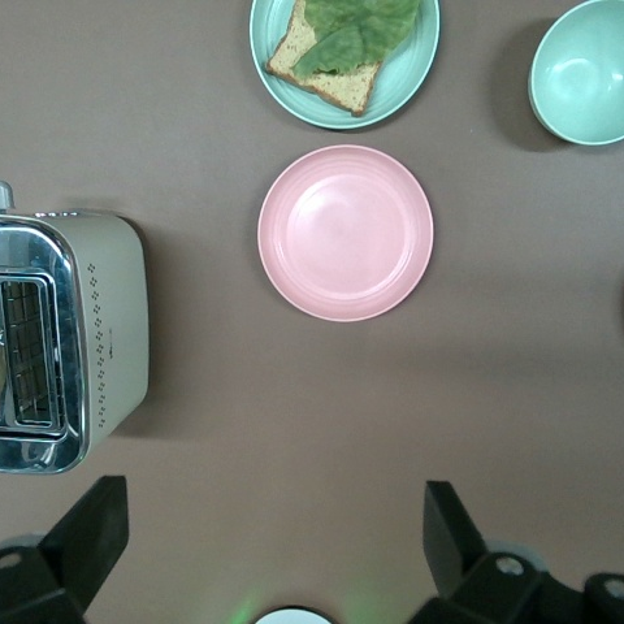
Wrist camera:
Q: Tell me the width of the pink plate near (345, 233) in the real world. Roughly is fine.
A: 0.20 m
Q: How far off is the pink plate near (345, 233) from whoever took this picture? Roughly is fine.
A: 0.59 m
